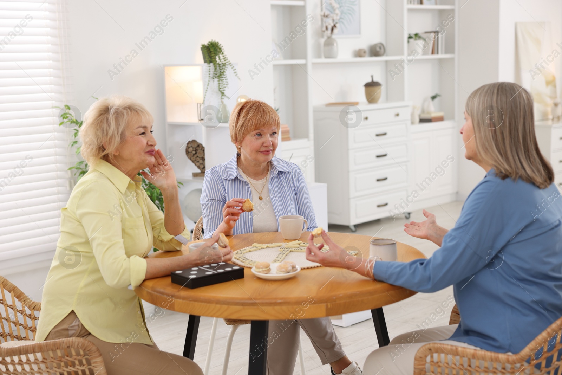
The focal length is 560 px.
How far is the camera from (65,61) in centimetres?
348

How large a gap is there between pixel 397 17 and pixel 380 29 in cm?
24

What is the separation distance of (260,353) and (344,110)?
13.6 feet

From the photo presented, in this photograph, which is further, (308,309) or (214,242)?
(214,242)

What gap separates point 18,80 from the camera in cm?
328

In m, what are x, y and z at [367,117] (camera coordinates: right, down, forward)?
(0.87, -0.70, 5.64)

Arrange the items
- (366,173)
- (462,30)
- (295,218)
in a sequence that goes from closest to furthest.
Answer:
(295,218), (366,173), (462,30)

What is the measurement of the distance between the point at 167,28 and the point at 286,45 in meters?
2.01

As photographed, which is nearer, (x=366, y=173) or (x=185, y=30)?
(x=185, y=30)

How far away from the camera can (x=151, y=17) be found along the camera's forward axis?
3.89 m

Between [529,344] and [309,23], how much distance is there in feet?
16.0

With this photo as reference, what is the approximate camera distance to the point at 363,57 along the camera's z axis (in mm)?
6219

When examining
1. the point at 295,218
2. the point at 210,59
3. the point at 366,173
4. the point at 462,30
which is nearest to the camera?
the point at 295,218

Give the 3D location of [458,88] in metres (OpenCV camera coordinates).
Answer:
(2.23, -1.25, 7.05)

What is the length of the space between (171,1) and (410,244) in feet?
9.31

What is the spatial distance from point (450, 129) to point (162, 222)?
5.55 metres

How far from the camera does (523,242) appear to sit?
5.00ft

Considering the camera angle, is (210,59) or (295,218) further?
(210,59)

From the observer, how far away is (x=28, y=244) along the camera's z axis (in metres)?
3.34

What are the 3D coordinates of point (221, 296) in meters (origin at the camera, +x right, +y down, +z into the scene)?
(-0.16, 0.29, 1.51)

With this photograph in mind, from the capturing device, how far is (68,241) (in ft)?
5.69

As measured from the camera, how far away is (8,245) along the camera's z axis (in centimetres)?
325

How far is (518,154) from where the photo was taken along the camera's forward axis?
1553mm
